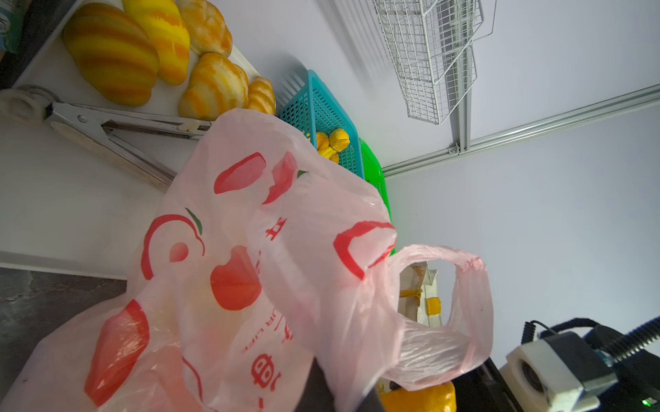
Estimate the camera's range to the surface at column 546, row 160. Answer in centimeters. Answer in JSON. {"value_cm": 73.1}
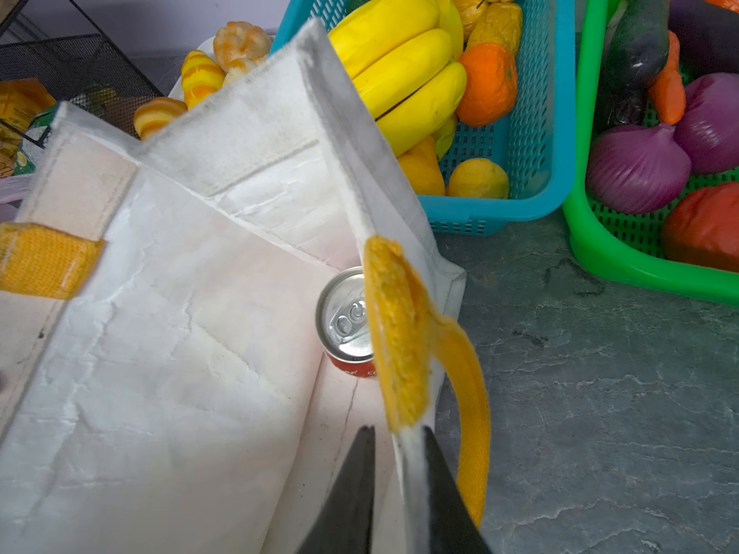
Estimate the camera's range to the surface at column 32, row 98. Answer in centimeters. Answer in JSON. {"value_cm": 47.8}
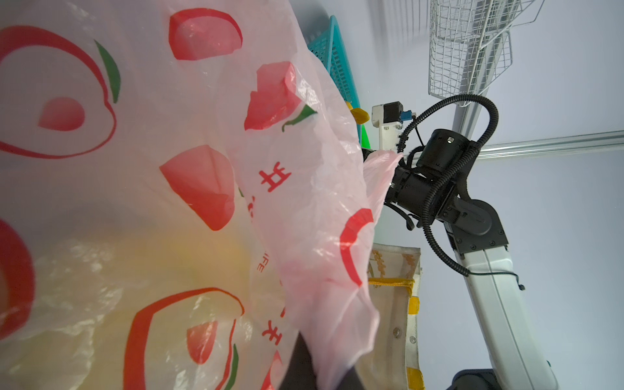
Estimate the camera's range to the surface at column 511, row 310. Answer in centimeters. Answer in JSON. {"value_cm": 27.8}
